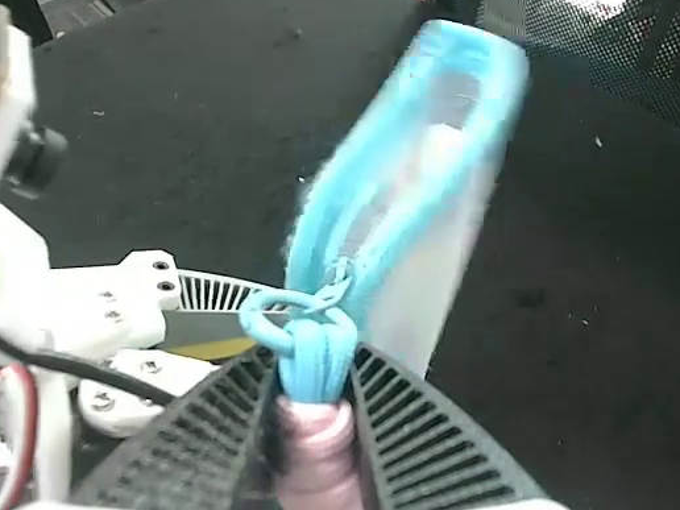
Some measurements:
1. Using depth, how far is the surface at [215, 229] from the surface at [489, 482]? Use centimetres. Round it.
37 cm.
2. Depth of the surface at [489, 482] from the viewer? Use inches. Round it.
3 in.
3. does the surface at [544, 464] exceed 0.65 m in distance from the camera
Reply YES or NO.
NO.
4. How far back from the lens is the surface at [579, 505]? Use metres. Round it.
0.30 m.
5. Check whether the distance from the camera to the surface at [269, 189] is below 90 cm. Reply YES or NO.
YES.
